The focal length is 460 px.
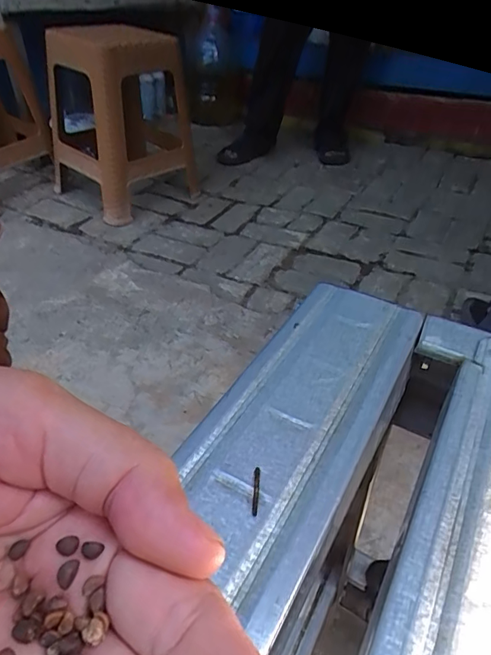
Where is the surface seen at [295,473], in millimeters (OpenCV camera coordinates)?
(22, 65, 205)

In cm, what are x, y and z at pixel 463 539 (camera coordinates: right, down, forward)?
(8.7, 8.5, 18.6)

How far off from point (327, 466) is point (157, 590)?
0.408ft

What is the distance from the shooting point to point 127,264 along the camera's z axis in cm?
127.1

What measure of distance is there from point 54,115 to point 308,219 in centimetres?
84.3

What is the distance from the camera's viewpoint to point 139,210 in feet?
4.843

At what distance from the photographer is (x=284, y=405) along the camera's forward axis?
9.26 inches

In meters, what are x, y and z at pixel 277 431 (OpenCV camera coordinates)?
(0.016, 0.050, 0.223)

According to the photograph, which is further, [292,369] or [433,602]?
[292,369]

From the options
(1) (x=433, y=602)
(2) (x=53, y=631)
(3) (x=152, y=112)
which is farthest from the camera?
(3) (x=152, y=112)

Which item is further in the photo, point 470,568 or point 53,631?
point 470,568

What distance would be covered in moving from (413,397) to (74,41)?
4.339ft

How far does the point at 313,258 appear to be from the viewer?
4.127ft

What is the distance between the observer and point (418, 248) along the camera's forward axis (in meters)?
1.229

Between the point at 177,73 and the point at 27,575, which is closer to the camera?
the point at 27,575

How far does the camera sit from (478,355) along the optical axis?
268 mm

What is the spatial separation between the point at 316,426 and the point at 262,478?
1.57 inches

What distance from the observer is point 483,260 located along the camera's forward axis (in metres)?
1.294

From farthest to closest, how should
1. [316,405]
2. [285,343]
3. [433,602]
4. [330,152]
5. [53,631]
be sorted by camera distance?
[330,152] → [285,343] → [316,405] → [433,602] → [53,631]

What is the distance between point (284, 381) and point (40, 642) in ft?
0.555

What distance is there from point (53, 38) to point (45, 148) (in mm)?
331

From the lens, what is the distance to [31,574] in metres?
0.105

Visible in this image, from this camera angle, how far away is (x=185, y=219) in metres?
1.460
